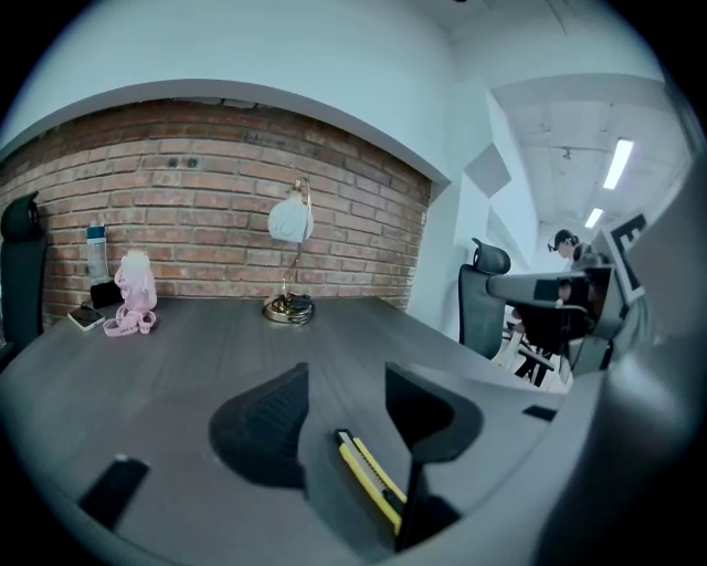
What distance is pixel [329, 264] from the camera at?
659 millimetres
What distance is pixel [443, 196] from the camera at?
756 millimetres
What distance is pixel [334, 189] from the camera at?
582 millimetres
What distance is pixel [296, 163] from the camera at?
490 millimetres
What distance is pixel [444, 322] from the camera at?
859 millimetres
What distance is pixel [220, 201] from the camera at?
412 millimetres
